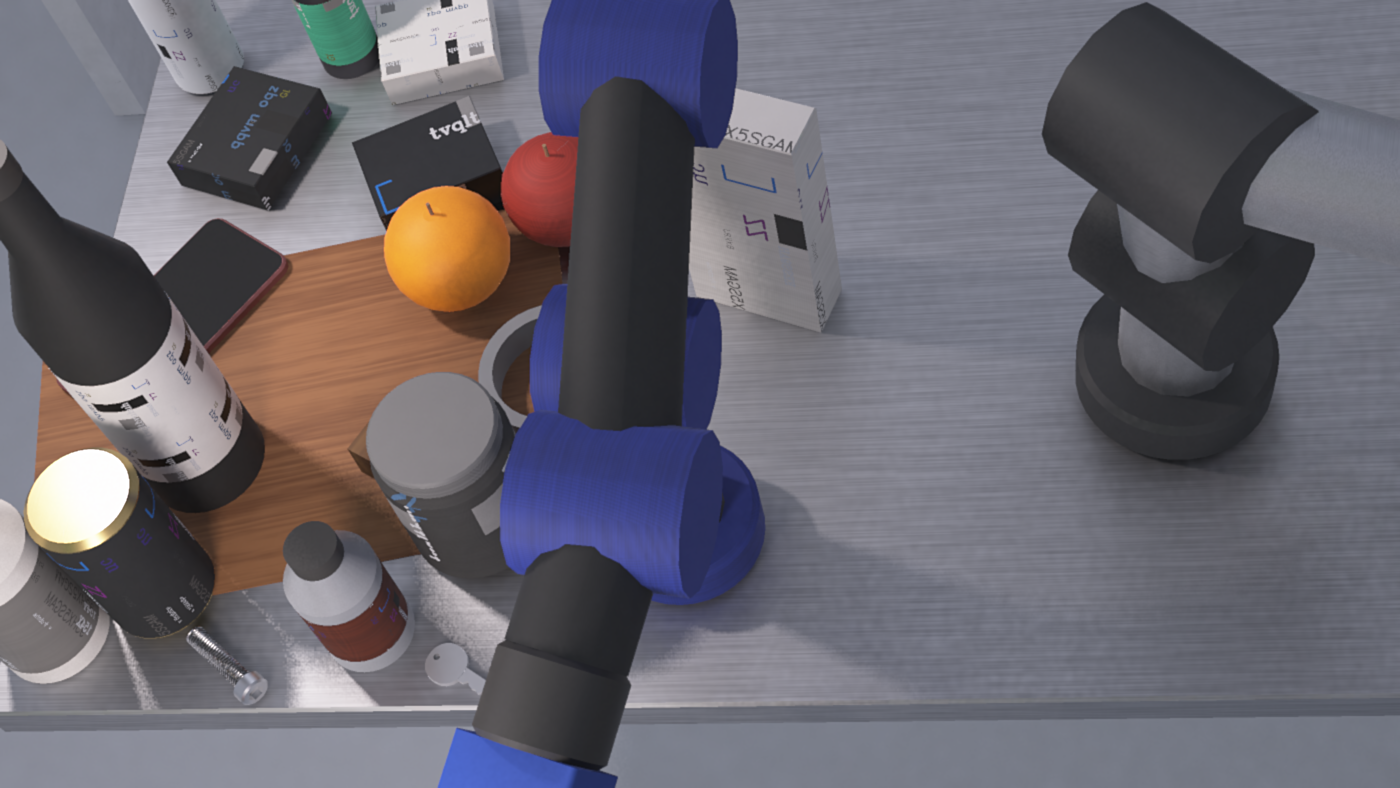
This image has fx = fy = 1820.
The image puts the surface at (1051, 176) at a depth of 116.8 centimetres.
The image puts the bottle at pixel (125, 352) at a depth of 98.9 centimetres.
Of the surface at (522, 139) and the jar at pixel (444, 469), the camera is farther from the surface at (522, 139).
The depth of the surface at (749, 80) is 124.8 centimetres.
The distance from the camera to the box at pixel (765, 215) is 104.5 centimetres.
